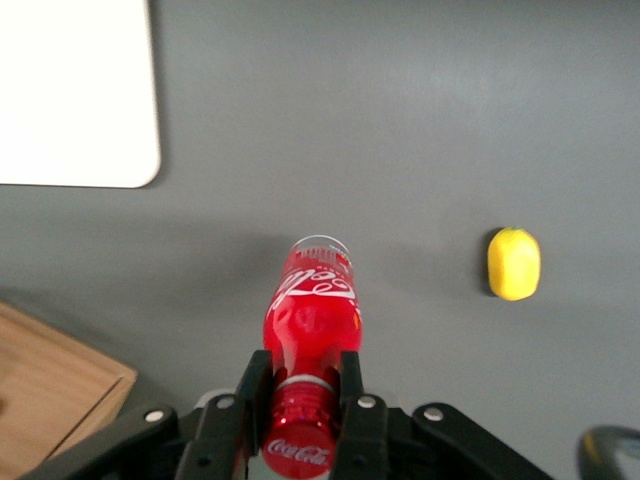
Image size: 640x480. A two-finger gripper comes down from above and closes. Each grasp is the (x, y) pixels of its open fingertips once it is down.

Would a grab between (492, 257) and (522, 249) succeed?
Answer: No

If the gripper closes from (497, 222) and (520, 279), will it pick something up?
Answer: No

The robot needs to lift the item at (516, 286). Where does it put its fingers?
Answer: [[471, 265], [543, 264]]

